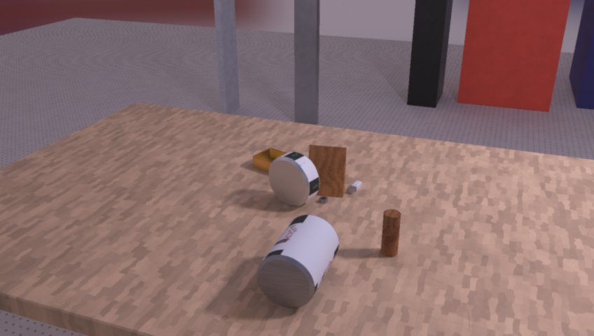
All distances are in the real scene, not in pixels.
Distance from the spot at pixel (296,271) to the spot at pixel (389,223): 171 millimetres
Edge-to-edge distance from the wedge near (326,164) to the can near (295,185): 17 millimetres
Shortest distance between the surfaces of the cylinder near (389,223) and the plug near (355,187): 169 millimetres
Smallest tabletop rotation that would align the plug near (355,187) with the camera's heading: 29 degrees
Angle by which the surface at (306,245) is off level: 24 degrees
